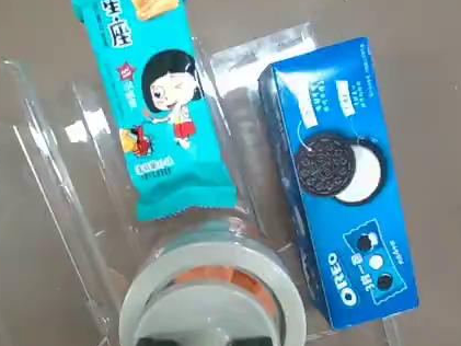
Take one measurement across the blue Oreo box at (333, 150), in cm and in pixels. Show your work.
Physical size ~ 17.2 cm
Edges: (309, 53), (375, 318)
Size in pixels = sqrt((375 - 309)**2 + (318 - 53)**2) = 273 px
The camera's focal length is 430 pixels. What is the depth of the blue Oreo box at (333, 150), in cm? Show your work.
Depth = focal length * physical size / size in pixels = 430 * 17.2 / 273 = 27.1 cm
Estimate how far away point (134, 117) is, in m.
0.205
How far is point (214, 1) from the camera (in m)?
0.314
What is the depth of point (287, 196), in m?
0.315
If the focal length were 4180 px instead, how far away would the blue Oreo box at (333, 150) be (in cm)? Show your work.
Depth = focal length * physical size / size in pixels = 4180 * 17.2 / 273 = 263.4 cm
